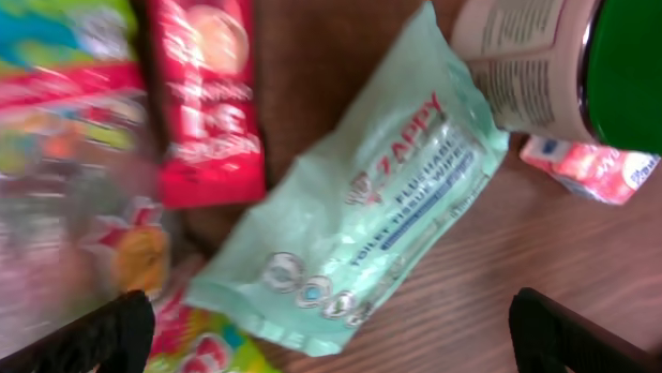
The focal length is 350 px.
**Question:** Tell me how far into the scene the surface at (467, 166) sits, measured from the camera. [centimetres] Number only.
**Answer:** 13.1

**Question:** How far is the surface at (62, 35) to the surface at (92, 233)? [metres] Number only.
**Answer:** 0.050

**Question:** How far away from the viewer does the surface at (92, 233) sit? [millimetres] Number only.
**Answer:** 93

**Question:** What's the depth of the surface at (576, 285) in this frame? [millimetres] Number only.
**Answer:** 255

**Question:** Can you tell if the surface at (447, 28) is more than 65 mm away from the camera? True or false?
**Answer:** true

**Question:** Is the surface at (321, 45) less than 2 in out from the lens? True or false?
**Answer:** false

